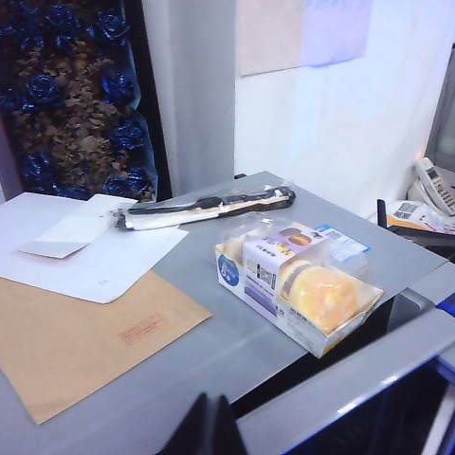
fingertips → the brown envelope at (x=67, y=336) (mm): 273
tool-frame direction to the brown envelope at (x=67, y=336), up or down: down
